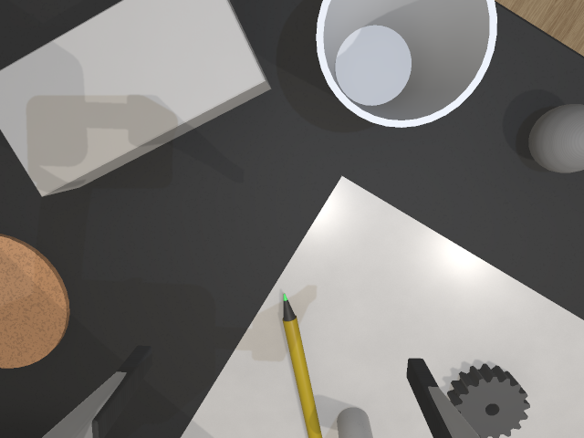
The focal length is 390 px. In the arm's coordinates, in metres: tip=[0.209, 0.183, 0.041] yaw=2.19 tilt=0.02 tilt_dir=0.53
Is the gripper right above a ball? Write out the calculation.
Ball: at (559, 139)
Going straight down, the gripper lands at: (291, 246)
Gap right in the image ≈ 0.148 m
Gap up in the image ≈ 0.079 m
Image right, in the arm's axes = (cos(yaw), sin(yaw)) = (cos(2.19), sin(2.19)) = (-0.580, 0.814)
Image up, in the arm's axes = (-sin(yaw), cos(yaw)) = (-0.814, -0.580)
Move = gap right × image right + gap up × image up = 0.148 × (-0.580, 0.814) + 0.079 × (-0.814, -0.580) = (-0.150, 0.075) m
Goal = tip + move = (0.209, 0.183) + (-0.150, 0.075) = (0.059, 0.258) m
Distance to move = √((-0.150)² + 0.075²) = 0.168 m
Lined up (within 0.02 m)? 0.168 ≥ 0.02, so no
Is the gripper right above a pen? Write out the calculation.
Pen: at (300, 370)
Going straight down, the gripper lands at: (291, 246)
Gap right in the image ≈ 0.011 m
Gap up in the image ≈ -0.089 m
Image right, in the arm's axes = (cos(yaw), sin(yaw)) = (cos(2.19), sin(2.19)) = (-0.580, 0.814)
Image up, in the arm's axes = (-sin(yaw), cos(yaw)) = (-0.814, -0.580)
Move = gap right × image right + gap up × image up = 0.011 × (-0.580, 0.814) + (-0.089) × (-0.814, -0.580) = (0.066, 0.061) m
Goal = tip + move = (0.209, 0.183) + (0.066, 0.061) = (0.275, 0.244) m
Distance to move = √(0.066² + 0.061²) = 0.090 m
Lined up (within 0.02 m)? 0.090 ≥ 0.02, so no
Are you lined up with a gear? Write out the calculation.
Gear: at (489, 401)
Going straight down, the gripper lands at: (291, 246)
Gap right in the image ≈ 0.143 m
Gap up in the image ≈ -0.101 m
Image right, in the arm's axes = (cos(yaw), sin(yaw)) = (cos(2.19), sin(2.19)) = (-0.580, 0.814)
Image up, in the arm's axes = (-sin(yaw), cos(yaw)) = (-0.814, -0.580)
Move = gap right × image right + gap up × image up = 0.143 × (-0.580, 0.814) + (-0.101) × (-0.814, -0.580) = (-0.001, 0.175) m
Goal = tip + move = (0.209, 0.183) + (-0.001, 0.175) = (0.208, 0.358) m
Distance to move = √((-0.001)² + 0.175²) = 0.175 m
Lined up (within 0.02 m)? 0.175 ≥ 0.02, so no
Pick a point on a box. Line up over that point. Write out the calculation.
Box: at (124, 87)
Going straight down, the gripper lands at: (291, 246)
Gap right in the image ≈ -0.091 m
Gap up in the image ≈ 0.098 m
Image right, in the arm's axes = (cos(yaw), sin(yaw)) = (cos(2.19), sin(2.19)) = (-0.580, 0.814)
Image up, in the arm's axes = (-sin(yaw), cos(yaw)) = (-0.814, -0.580)
Move = gap right × image right + gap up × image up = -0.091 × (-0.580, 0.814) + 0.098 × (-0.814, -0.580) = (-0.027, -0.131) m
Goal = tip + move = (0.209, 0.183) + (-0.027, -0.131) = (0.182, 0.052) m
Distance to move = √((-0.027)² + (-0.131)²) = 0.134 m
Lined up to begin with (within 0.02 m)? 0.134 ≥ 0.02, so no
